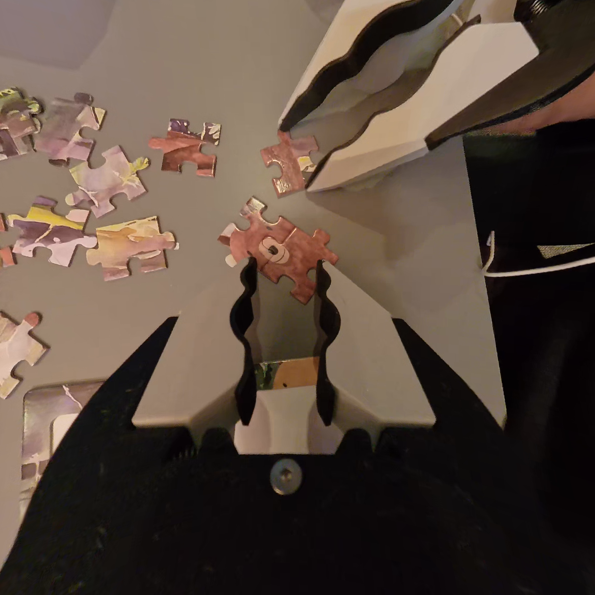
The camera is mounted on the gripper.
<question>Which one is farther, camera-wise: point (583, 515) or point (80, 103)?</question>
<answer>Point (80, 103)</answer>
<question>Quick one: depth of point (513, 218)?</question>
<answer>0.226 m</answer>
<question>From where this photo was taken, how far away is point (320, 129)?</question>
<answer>0.166 m</answer>
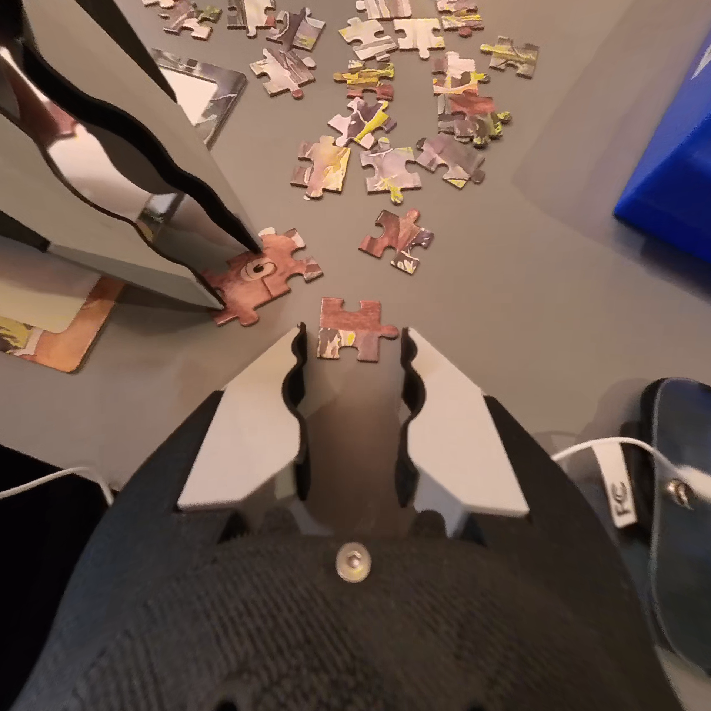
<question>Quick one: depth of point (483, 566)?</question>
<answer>0.049 m</answer>
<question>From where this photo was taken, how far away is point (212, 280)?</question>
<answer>0.160 m</answer>
